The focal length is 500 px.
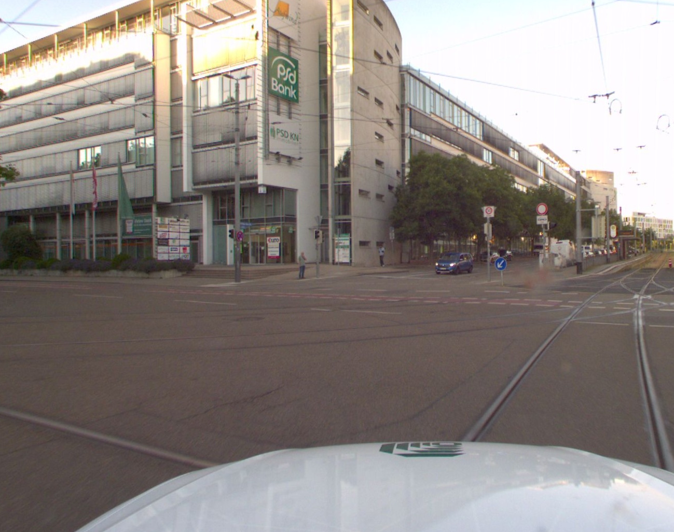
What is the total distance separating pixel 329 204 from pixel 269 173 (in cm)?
793

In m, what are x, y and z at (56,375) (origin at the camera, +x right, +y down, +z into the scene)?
(-3.72, 1.47, 7.60)

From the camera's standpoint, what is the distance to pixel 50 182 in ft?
199

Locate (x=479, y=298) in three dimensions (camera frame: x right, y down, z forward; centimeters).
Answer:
(511, 114, 1731)

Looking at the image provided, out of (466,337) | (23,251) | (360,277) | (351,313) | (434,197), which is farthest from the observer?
(23,251)

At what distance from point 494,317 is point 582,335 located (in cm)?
319

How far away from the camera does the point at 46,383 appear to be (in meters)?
7.26

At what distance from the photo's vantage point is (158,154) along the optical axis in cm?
5026

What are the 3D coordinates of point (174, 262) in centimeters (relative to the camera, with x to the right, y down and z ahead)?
(-1107, -33, 3783)

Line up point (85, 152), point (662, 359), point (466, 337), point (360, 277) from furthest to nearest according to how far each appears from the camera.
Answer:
point (85, 152) → point (360, 277) → point (466, 337) → point (662, 359)

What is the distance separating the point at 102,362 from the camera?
839cm

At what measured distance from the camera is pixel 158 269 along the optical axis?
3643 cm

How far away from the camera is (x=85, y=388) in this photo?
22.2 feet

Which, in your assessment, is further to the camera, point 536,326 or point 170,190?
point 170,190

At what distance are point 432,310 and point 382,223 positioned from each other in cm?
3271

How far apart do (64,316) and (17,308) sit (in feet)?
12.7

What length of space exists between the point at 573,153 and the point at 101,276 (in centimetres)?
3457

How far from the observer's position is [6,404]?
6.32 meters

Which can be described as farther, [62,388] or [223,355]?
[223,355]

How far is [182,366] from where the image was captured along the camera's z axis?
779cm

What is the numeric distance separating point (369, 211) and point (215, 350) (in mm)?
35759

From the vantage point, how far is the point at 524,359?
7.15 meters

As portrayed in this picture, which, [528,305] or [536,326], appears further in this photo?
[528,305]
